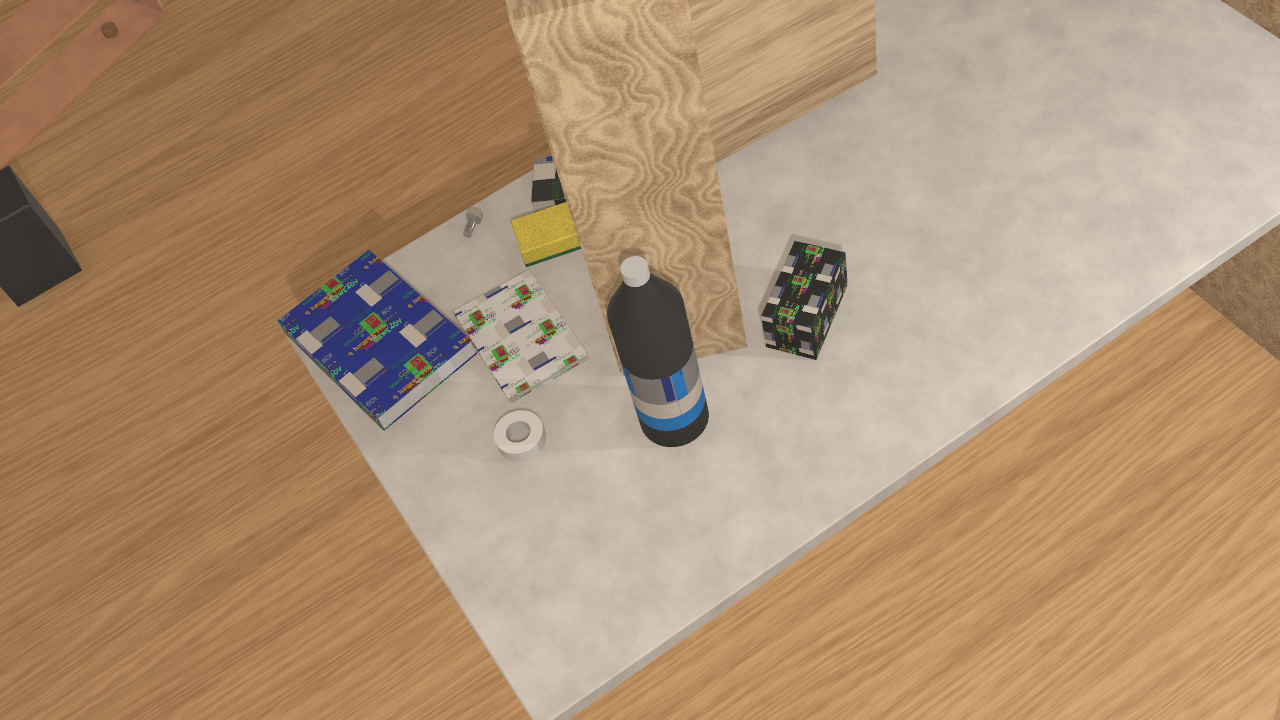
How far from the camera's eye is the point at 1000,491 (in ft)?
7.527

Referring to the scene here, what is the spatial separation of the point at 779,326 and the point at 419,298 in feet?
1.636

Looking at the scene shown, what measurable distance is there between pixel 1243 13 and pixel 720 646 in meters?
1.224

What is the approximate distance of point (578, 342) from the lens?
1.822 metres

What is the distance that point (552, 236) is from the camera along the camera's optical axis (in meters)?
1.900

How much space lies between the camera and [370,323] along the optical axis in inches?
73.63

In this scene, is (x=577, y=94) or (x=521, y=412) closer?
(x=577, y=94)

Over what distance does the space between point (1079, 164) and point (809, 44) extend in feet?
1.306

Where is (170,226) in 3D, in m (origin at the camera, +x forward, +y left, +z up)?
(2.944, 0.997, 0.284)

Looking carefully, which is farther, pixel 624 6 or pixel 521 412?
pixel 521 412

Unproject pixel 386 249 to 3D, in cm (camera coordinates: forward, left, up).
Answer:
(280.9, 51.4, 22.4)

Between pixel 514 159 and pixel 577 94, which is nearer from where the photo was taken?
pixel 577 94

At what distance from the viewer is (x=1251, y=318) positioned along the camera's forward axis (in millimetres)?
2347

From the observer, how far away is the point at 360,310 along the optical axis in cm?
188.6

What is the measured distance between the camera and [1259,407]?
2303mm

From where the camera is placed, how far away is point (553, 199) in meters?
1.945

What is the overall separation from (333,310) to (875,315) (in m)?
0.730

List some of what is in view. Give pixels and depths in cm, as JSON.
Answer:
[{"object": "sponge", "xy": [545, 234], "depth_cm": 190.4}]
